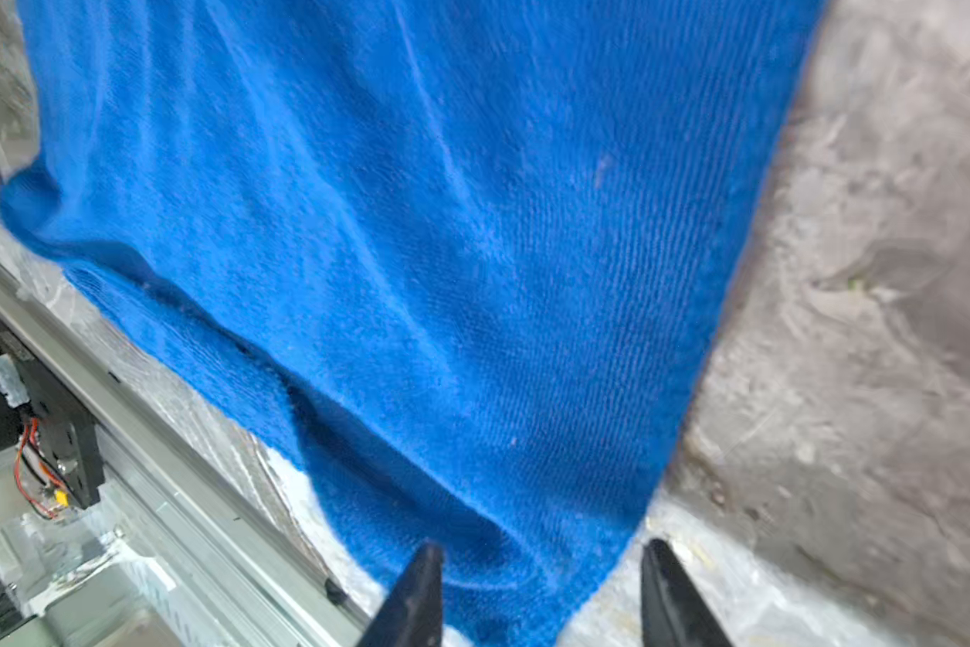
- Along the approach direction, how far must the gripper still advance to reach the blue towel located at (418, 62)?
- I'd say 3.7 cm.
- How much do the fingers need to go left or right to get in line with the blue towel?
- That's 2.0 cm left.
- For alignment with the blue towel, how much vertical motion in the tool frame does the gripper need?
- About 7.8 cm up.
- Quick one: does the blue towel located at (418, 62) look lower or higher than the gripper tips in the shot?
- The blue towel located at (418, 62) is higher in the shot.
